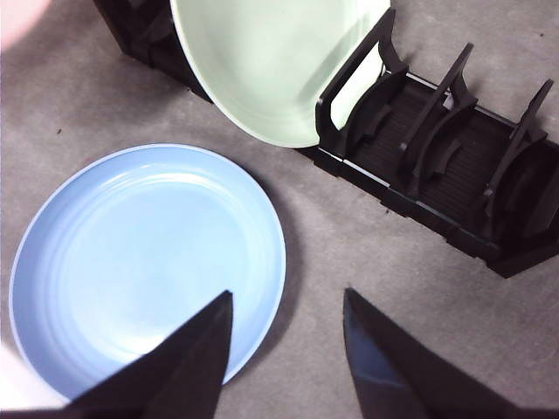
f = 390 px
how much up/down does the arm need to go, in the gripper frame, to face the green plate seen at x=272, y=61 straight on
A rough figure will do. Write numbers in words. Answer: Up by seven centimetres
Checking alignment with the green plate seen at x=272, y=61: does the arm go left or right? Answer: Left
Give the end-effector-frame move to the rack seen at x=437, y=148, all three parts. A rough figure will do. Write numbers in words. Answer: Right by twelve centimetres, then up by zero centimetres, then forward by twenty-one centimetres
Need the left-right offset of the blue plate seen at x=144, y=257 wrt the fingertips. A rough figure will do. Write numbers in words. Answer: Left by eleven centimetres
